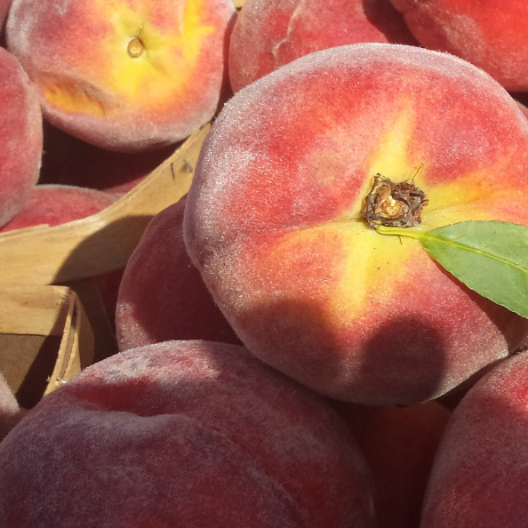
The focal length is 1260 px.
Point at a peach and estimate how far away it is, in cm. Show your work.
Position in the image: (336, 202)
Endpoints: (323, 391), (400, 47)
Apparent span = √((400 - 323)² + (391 - 47)²) = 353 px
True span ≈ 7.3 cm
Depth = focal length · true span / apparent span = 1260 · 7.3 / 353 = 26.1 cm
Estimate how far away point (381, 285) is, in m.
0.257
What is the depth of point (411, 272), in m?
0.256
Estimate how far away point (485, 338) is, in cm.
27.2
